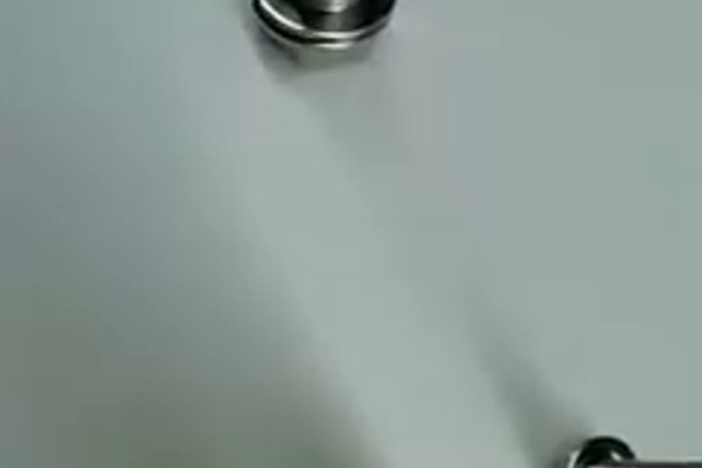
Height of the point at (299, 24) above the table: 1.6 centimetres.
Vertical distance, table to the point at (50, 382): 0.0 centimetres.
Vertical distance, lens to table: 13.5 centimetres.
